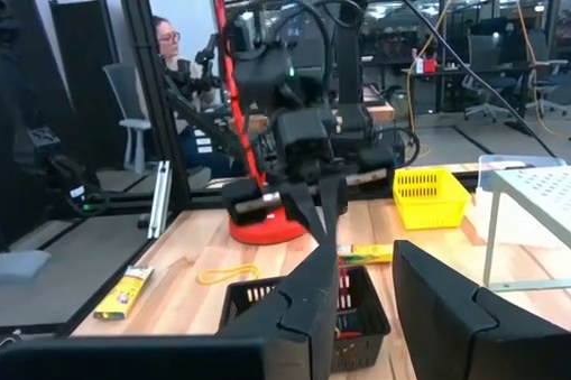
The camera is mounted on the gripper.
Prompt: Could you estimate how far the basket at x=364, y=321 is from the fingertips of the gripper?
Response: The separation between the fingertips and the basket at x=364, y=321 measures 31.1 centimeters.

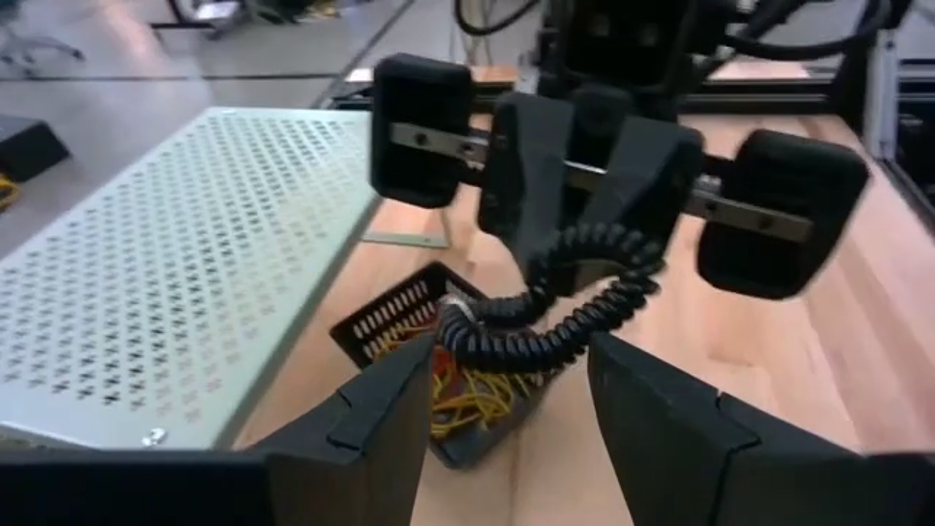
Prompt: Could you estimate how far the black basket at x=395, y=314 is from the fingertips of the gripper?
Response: The separation between the fingertips and the black basket at x=395, y=314 measures 32.5 centimeters.

